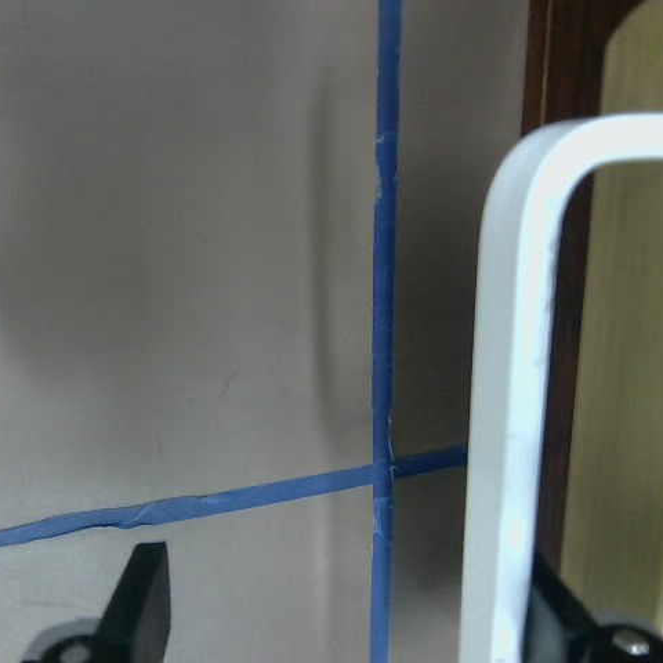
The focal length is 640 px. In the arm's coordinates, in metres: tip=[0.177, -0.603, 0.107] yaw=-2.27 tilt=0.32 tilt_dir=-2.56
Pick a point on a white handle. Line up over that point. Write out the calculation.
White handle: at (507, 415)
Spot straight below the gripper: (226, 422)
Gap right in the picture ≈ 0.030 m
Gap up in the picture ≈ 0.044 m
Picture right, in the arm's axes = (cos(yaw), sin(yaw)) = (cos(-2.27), sin(-2.27)) = (-0.644, -0.765)
Picture up, in the arm's axes = (-sin(yaw), cos(yaw)) = (0.765, -0.644)
Move = gap right × picture right + gap up × picture up = 0.030 × (-0.644, -0.765) + 0.044 × (0.765, -0.644) = (0.014, -0.051) m
Goal = tip + move = (0.177, -0.603) + (0.014, -0.051) = (0.191, -0.654) m
Distance to move = √(0.014² + (-0.051)²) = 0.053 m
Lined up to begin with (within 0.02 m)? 0.053 ≥ 0.02, so no
